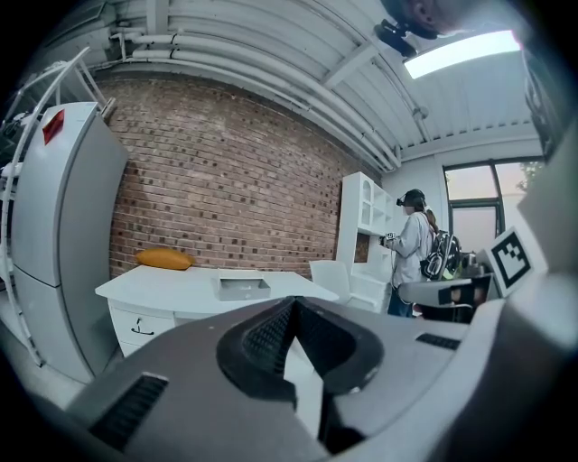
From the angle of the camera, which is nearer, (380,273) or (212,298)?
(212,298)

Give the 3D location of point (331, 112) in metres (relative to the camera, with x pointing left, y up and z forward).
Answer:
(-0.468, 1.331, 1.215)

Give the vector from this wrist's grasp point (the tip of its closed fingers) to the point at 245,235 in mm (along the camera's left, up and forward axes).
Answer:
(379, 12, 976)

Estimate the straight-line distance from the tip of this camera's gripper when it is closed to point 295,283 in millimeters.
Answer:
878

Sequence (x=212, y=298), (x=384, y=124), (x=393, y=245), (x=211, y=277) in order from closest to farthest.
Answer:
(x=212, y=298), (x=211, y=277), (x=393, y=245), (x=384, y=124)

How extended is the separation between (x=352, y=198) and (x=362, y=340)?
160.9 centimetres

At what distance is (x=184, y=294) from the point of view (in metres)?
0.48

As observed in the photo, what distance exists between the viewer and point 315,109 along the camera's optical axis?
4.181 ft

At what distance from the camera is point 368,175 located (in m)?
2.03

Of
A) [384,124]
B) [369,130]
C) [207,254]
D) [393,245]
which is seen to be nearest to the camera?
[207,254]

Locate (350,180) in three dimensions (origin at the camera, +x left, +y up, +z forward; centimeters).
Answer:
(-72.2, 58.8, 149.5)

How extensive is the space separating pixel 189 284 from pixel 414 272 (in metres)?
1.63

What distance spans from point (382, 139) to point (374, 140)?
63.6 centimetres

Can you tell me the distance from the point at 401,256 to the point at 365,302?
1.780 ft

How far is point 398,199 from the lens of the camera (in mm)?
1357

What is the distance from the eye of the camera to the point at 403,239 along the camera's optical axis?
39.89 inches

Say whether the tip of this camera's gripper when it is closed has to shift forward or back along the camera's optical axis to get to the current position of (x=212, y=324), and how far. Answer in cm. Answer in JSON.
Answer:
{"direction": "back", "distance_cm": 5.0}

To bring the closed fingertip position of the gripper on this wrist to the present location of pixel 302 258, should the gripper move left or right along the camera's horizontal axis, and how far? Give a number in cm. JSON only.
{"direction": "right", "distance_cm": 12.2}

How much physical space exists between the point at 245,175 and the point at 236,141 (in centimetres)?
33.4

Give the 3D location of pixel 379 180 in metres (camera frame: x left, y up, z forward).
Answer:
(-1.719, 0.948, 2.262)

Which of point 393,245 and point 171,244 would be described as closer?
point 171,244

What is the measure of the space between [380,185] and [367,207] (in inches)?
51.93

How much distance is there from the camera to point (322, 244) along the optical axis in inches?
59.24

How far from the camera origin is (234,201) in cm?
103.9

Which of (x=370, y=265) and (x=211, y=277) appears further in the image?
(x=370, y=265)

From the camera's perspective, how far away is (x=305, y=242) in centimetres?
138.5

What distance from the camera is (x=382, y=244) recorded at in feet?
4.22
